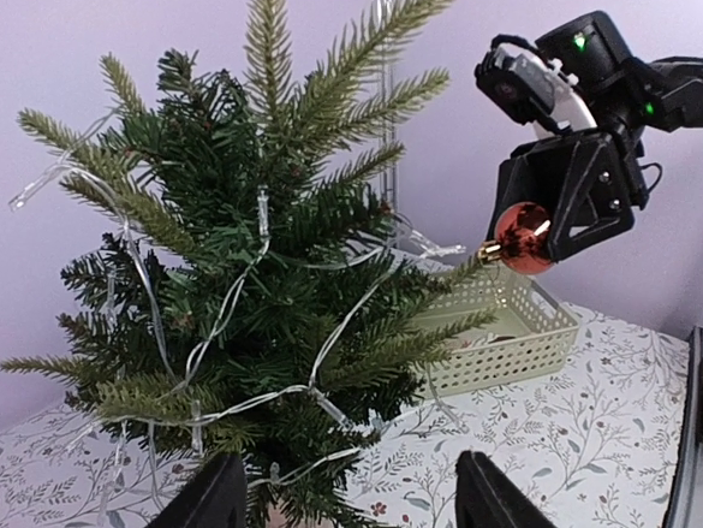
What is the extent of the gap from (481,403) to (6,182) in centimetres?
68.9

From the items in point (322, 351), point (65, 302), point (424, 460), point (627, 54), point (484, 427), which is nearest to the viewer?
point (322, 351)

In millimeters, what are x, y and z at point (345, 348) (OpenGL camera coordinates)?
(-3, -43, -207)

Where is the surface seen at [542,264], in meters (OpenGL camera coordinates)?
(0.117, 0.000, -0.233)

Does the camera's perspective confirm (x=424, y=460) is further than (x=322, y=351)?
Yes

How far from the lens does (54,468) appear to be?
37.9cm

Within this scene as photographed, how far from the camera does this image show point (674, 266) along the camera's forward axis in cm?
59.1

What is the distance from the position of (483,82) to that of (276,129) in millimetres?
149

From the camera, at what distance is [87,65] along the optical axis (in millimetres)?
435

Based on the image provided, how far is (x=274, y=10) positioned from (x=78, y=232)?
0.503 metres

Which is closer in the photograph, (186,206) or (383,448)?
(186,206)

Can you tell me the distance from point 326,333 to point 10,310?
20.77 inches

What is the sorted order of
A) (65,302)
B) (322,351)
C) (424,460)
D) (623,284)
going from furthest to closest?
(623,284) > (65,302) > (424,460) > (322,351)

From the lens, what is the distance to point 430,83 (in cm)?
16.9

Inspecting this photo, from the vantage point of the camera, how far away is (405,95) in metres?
0.171

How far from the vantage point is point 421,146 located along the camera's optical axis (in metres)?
0.892

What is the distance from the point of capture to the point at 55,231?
0.466 m

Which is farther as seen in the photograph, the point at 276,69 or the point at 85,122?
the point at 85,122

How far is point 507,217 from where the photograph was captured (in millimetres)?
241

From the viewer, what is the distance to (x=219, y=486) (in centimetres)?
7.6

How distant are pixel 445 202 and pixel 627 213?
2.241ft

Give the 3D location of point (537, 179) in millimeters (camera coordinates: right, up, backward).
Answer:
(137, 62, -277)

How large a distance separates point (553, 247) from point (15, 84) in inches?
24.03
